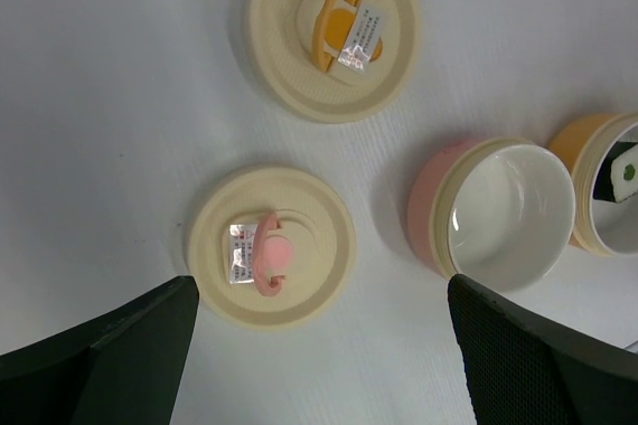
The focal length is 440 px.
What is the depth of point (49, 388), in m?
0.071
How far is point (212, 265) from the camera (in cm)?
28.7
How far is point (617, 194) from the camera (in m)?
0.351
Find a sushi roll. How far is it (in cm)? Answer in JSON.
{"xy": [621, 178], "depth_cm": 34.9}
